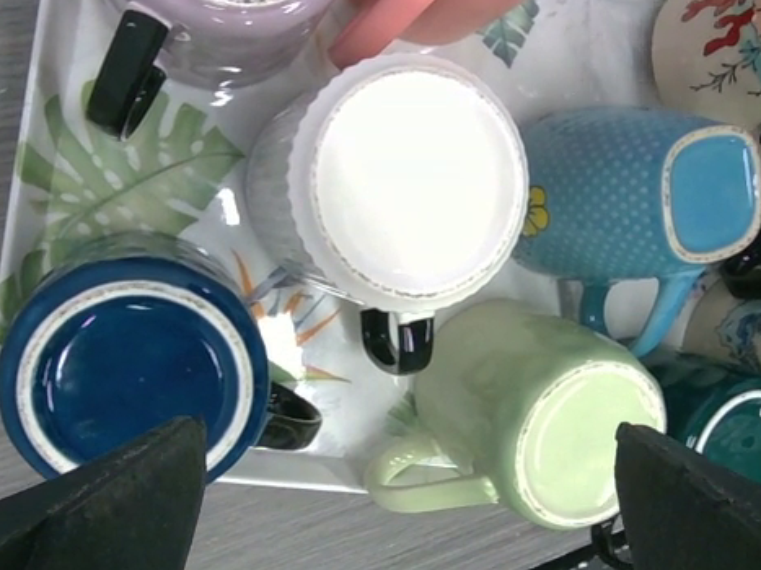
If the gripper ignored the item closer to the image's bottom edge, which of the mug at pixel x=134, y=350 or the handle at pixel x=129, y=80 would it pick?
the handle
Which way should the handle slide to reach the nearer side edge of the photo, left or right?
left
